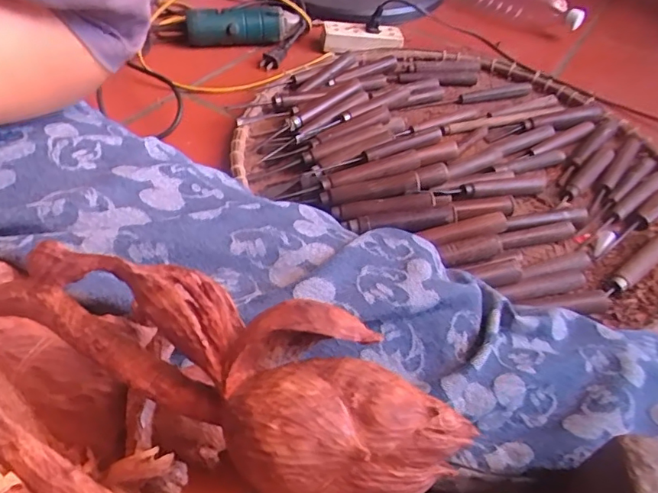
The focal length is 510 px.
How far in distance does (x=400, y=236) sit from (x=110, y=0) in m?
0.21

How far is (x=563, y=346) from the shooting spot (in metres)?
0.33

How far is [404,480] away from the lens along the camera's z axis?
5.02 inches

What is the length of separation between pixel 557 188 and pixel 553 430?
36.3 centimetres

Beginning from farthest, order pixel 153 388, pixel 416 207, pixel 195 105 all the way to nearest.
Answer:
pixel 195 105 > pixel 416 207 > pixel 153 388

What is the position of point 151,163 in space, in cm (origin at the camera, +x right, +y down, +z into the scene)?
(-10.9, -5.1, 31.5)

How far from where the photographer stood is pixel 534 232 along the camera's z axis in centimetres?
53.4

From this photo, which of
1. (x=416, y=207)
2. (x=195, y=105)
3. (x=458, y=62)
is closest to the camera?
(x=416, y=207)

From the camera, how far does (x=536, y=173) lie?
1.983 ft

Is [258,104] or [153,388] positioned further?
[258,104]

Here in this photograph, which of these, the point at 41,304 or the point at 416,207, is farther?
the point at 416,207

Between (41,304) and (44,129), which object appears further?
(44,129)

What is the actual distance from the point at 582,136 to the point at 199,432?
0.57 meters

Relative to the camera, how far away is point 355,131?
605mm

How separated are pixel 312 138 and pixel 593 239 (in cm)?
32.5

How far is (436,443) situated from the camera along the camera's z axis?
129 mm

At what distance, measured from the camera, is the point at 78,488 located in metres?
0.13

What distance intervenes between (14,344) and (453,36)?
86.3 cm

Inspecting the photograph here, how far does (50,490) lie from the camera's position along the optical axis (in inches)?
4.93

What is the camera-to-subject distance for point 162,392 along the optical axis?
0.16 metres

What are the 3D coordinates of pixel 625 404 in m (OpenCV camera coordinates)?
(0.174, 0.093, 0.305)

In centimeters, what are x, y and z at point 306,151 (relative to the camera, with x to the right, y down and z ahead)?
(-2.6, -10.7, 58.0)

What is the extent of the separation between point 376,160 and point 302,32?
351mm
